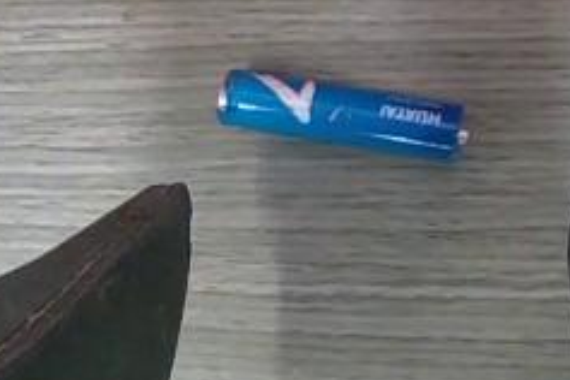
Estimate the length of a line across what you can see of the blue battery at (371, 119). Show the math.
True span ≈ 4.3 cm
Opposite edges: (219, 95), (466, 135)
Span in pixels = √((466 − 219)² + (135 − 95)²) = 250 px
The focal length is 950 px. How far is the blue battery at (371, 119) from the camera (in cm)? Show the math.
Distance = focal length × true span / span in pixels = 950 × 4.3 / 250 = 16.3 cm
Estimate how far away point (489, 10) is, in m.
0.17
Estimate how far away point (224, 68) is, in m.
0.17
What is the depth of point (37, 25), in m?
0.18
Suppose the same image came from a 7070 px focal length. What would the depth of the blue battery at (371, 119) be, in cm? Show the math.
Distance = focal length × true span / span in pixels = 7070 × 4.3 / 250 = 121.6 cm
